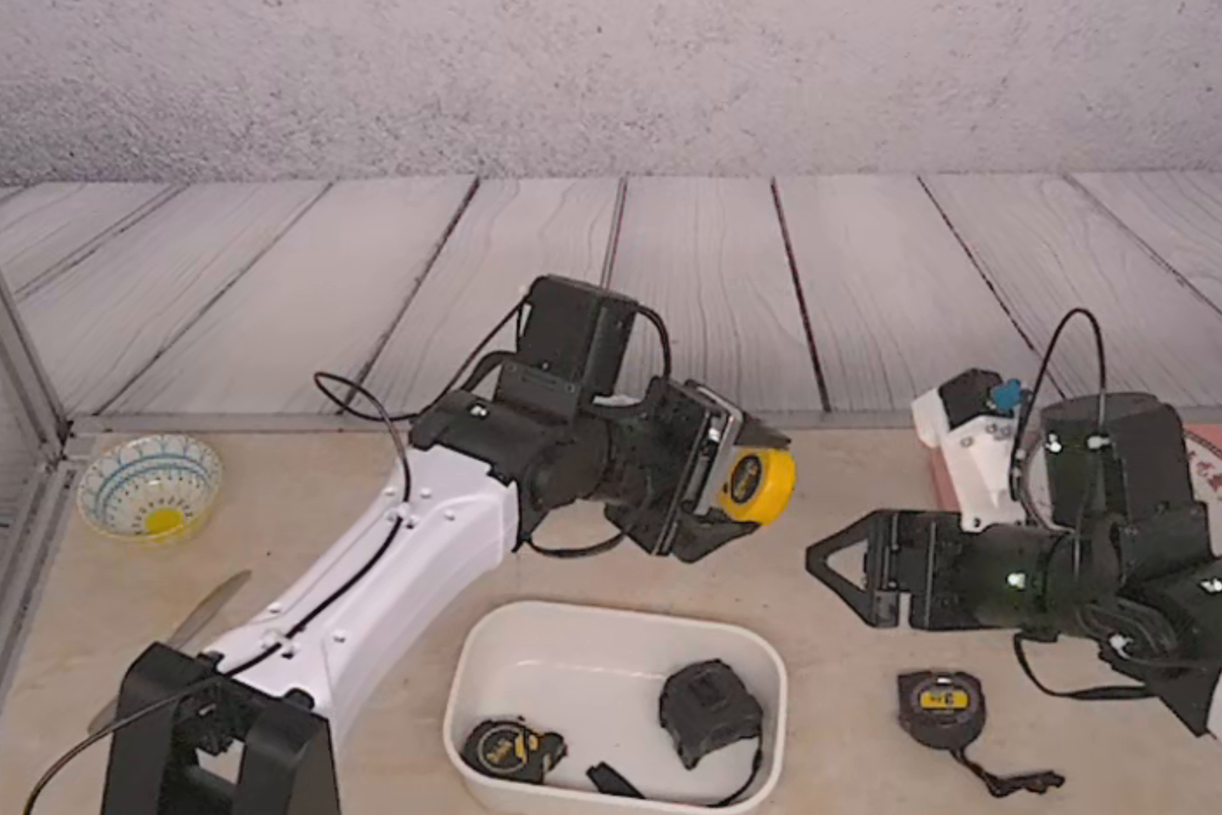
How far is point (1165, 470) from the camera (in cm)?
63.1
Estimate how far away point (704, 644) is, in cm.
100.2
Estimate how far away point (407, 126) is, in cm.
105.1
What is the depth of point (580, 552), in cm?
81.4
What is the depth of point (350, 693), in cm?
57.9
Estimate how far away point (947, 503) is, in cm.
116.6
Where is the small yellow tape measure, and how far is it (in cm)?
(758, 486), 86.3 cm
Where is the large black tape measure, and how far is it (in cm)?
(702, 709), 99.4 cm
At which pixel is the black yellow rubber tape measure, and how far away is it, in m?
(510, 747), 0.976 m
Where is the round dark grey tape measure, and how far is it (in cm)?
(943, 711), 99.3 cm
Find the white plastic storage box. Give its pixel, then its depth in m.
(594, 676), 1.055 m
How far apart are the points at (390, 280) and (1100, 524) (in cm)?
70.4
